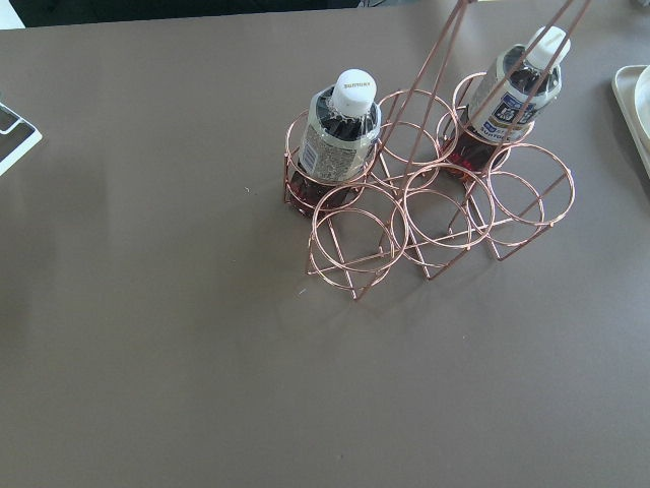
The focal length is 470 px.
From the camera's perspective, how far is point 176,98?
1.903 feet

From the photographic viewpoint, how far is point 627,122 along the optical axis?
24.71 inches

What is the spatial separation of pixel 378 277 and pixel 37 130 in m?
0.42

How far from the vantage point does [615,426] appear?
19.38 inches

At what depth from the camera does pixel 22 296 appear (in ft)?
1.58

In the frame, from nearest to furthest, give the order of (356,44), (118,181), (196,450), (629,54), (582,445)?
(196,450) < (582,445) < (118,181) < (356,44) < (629,54)

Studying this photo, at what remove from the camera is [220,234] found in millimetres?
525

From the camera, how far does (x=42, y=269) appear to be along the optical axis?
49.4 cm

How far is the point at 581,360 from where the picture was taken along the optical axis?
51.4 centimetres

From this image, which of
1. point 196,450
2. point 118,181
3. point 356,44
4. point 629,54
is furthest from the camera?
point 629,54

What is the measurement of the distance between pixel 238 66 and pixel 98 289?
0.32 metres

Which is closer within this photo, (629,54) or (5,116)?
(5,116)

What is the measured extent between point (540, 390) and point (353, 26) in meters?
0.51

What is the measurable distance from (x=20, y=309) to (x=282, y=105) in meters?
0.37

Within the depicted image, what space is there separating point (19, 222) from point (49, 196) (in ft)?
0.13

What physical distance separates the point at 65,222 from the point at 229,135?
0.21 metres

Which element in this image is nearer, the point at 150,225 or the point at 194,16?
the point at 150,225

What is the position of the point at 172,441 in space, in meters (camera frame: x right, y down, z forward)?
(-0.146, 0.185, 0.449)

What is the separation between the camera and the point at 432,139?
1.780ft

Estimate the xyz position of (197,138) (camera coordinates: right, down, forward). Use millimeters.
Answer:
(-153, -129, 563)

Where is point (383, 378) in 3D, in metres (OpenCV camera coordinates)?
(0.060, 0.136, 0.488)

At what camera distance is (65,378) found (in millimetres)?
459

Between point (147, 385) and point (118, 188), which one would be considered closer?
point (147, 385)
